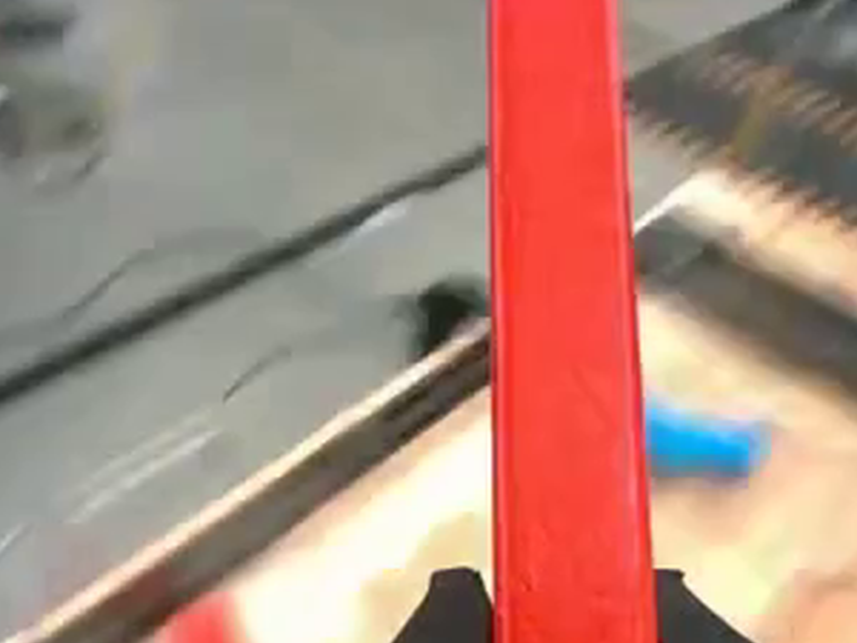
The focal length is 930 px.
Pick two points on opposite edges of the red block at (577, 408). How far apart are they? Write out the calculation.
Physical size ~ 1.4 cm
Endpoints: (495, 409), (640, 408)
Size in the image = sqrt((640 - 495)**2 + (409 - 408)**2) = 145 px
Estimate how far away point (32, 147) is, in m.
2.252
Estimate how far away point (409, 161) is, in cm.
240.0
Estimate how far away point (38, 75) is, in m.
2.494
